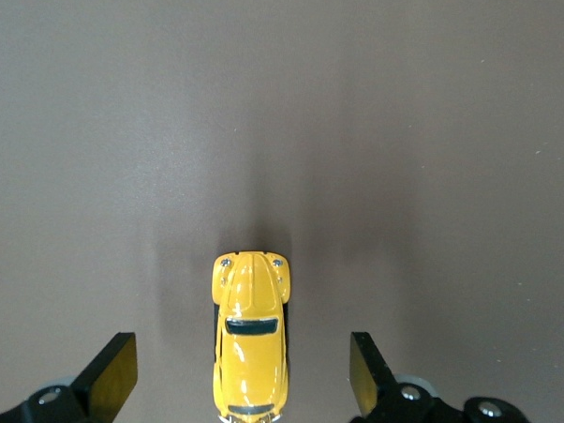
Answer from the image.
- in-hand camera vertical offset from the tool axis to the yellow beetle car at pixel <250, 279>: up: 1.4 cm
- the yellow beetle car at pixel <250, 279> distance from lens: 20.9 cm
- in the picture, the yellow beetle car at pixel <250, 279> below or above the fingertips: above
